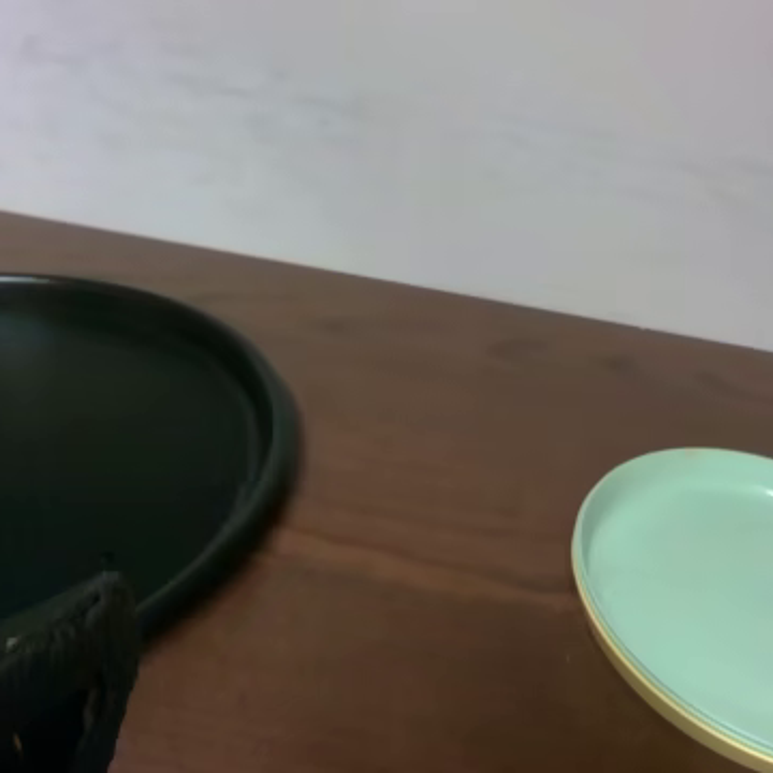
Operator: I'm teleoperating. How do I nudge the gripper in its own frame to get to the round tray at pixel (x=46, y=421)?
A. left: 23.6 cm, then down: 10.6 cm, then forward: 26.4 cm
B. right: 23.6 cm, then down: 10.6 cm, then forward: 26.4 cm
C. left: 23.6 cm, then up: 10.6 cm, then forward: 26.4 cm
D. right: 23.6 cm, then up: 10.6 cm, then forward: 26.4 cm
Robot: A. left: 23.6 cm, then down: 10.6 cm, then forward: 26.4 cm
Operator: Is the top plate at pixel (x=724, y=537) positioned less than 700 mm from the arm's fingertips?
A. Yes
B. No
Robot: A. Yes
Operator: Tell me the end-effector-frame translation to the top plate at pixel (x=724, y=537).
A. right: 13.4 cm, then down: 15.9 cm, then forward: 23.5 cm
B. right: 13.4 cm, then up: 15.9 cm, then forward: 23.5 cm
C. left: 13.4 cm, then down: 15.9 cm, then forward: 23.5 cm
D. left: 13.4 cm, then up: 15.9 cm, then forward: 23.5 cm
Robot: A. right: 13.4 cm, then down: 15.9 cm, then forward: 23.5 cm
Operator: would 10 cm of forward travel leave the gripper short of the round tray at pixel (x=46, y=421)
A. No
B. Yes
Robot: B. Yes
